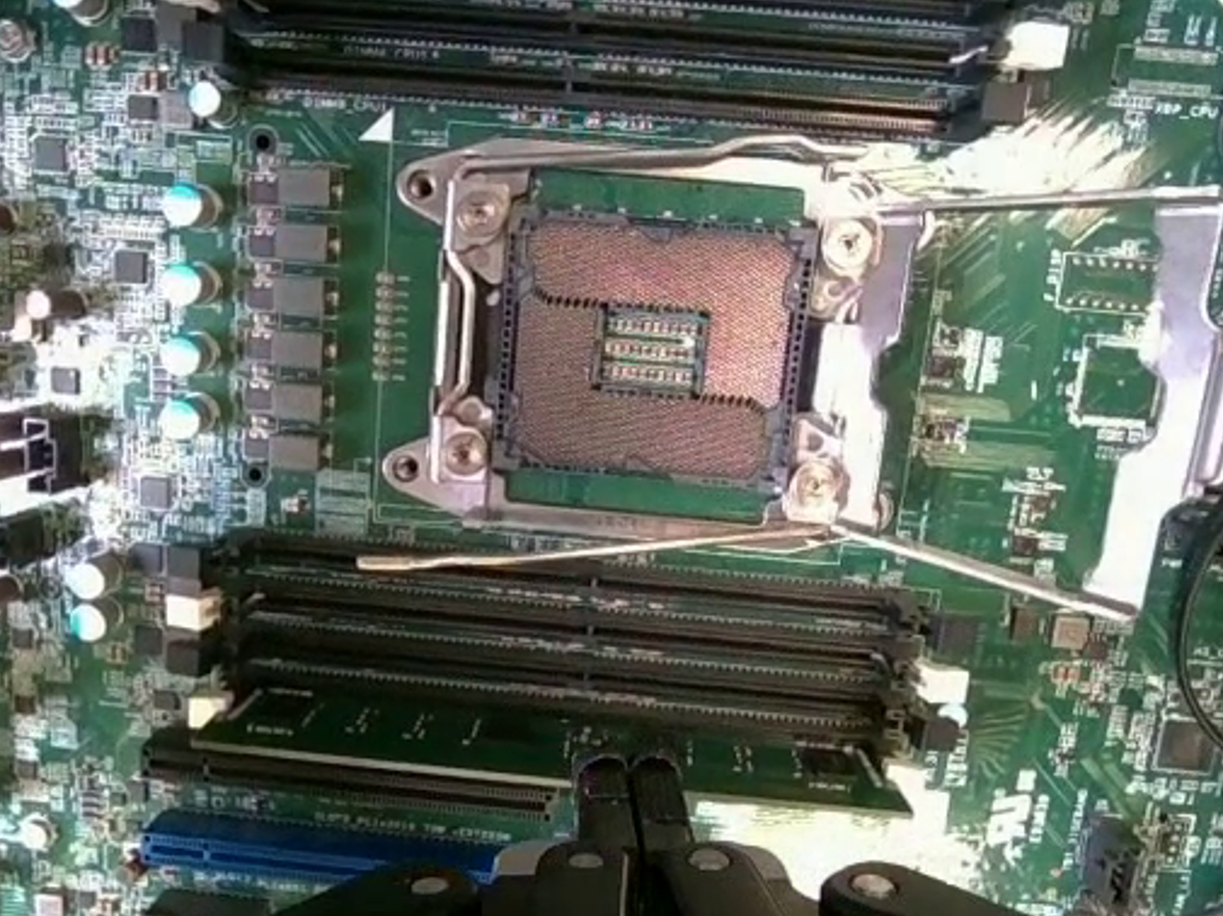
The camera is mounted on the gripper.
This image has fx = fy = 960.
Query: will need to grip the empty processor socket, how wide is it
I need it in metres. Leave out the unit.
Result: 0.055
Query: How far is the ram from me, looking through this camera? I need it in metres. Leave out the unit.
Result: 0.188
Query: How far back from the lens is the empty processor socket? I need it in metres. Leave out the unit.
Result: 0.187
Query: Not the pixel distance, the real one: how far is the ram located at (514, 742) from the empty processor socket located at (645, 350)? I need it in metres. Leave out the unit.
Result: 0.081
